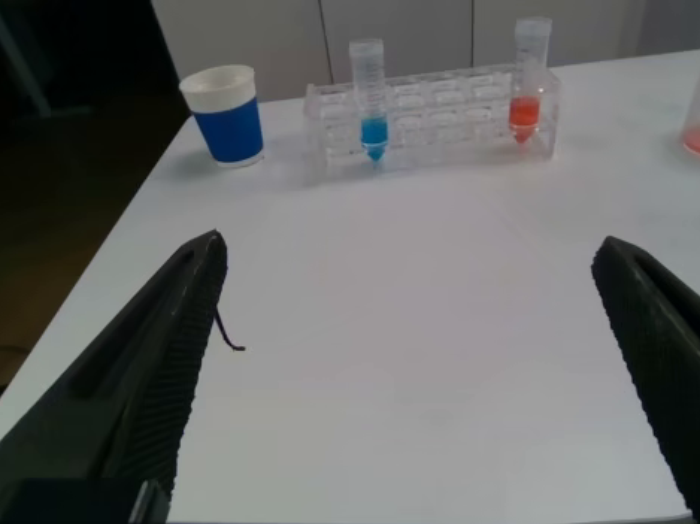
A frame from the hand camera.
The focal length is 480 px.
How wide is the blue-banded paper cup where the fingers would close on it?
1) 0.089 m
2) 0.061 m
2
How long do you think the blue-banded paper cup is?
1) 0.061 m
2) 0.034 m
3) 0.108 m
3
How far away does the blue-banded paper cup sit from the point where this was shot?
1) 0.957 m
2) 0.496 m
2
